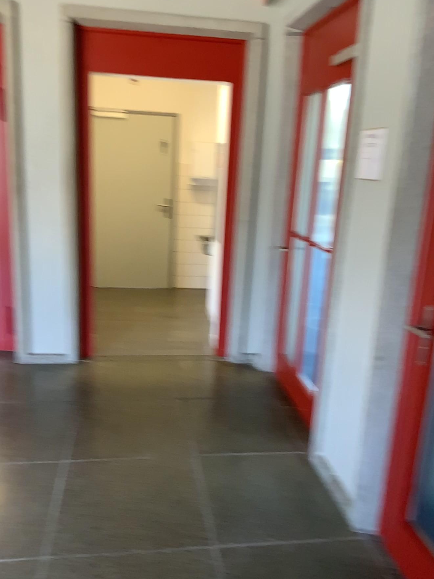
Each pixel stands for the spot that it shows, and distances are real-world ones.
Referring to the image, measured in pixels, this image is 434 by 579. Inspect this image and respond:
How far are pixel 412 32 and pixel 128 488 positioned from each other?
2.27 m

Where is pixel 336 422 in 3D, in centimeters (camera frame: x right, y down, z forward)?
(60, 66, 263)

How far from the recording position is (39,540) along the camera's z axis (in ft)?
7.00

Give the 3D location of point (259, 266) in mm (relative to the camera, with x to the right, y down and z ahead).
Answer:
(324, -173, 3972)

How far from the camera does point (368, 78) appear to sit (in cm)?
233

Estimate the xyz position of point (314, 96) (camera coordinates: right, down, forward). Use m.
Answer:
(0.59, -1.18, 3.20)

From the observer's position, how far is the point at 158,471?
265cm

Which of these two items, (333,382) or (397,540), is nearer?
(397,540)

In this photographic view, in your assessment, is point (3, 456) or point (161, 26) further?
point (161, 26)

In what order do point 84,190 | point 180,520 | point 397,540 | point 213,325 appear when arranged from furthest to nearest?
point 213,325
point 84,190
point 180,520
point 397,540

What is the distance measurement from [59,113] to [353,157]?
83.2 inches

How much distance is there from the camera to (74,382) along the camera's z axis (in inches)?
142

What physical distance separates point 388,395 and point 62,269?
8.37 feet

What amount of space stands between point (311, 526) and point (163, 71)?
9.83 ft

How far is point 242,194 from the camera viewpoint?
3937 millimetres

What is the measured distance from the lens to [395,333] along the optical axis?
82.1 inches

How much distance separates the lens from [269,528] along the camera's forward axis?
2281 mm

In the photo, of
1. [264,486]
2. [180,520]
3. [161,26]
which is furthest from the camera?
[161,26]

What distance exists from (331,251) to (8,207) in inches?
95.3

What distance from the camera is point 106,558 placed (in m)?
2.06

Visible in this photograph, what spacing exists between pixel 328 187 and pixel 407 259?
1.18 meters

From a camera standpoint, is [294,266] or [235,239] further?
[235,239]

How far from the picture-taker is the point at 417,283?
192 centimetres
